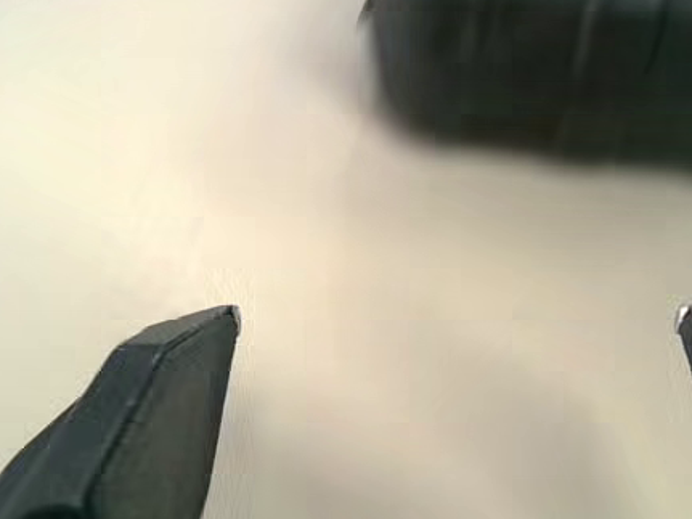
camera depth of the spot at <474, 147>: 17.5 centimetres
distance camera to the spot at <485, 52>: 16.6 centimetres
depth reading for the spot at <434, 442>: 12.2 centimetres
